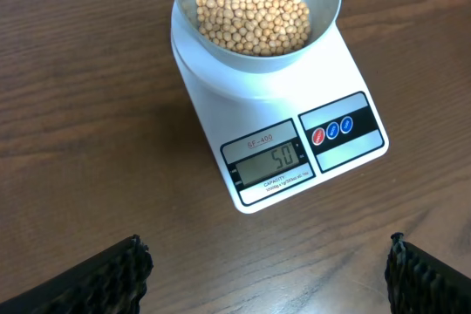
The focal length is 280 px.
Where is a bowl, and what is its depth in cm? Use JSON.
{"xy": [255, 68], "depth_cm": 20.7}
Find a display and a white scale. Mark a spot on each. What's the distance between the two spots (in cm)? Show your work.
Display: pixel (277, 160), depth ~ 24.2 cm
White scale: pixel (290, 121), depth ~ 24.6 cm
Difference in the image plane ~ 3.5 cm
Depth difference = 24.6 - 24.2 = 0.4 cm
Distance = sqrt(difference in the image plane**2 + depth difference**2) = sqrt(3.5**2 + 0.4**2) = 3.5 cm
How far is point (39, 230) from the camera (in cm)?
22.5
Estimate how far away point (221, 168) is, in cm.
23.4
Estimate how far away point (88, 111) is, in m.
0.25
